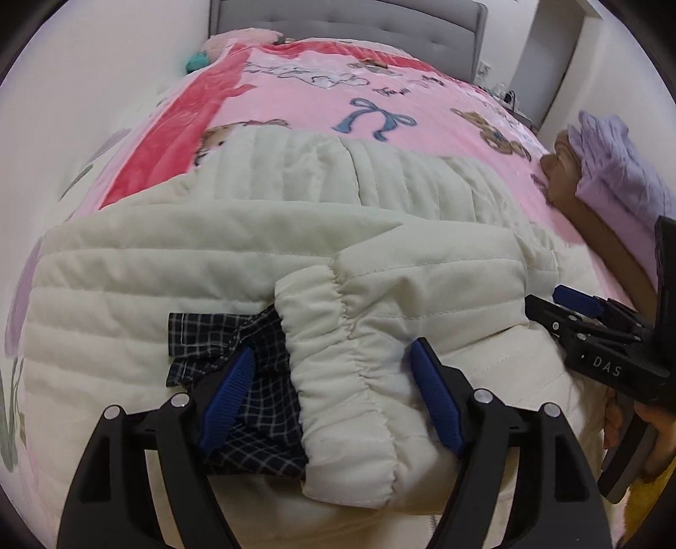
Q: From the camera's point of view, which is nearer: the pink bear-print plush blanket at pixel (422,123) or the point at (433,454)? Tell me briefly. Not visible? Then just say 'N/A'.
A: Going with the point at (433,454).
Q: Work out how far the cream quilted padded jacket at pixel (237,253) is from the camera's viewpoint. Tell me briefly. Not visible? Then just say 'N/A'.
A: Close to 11.7 centimetres.
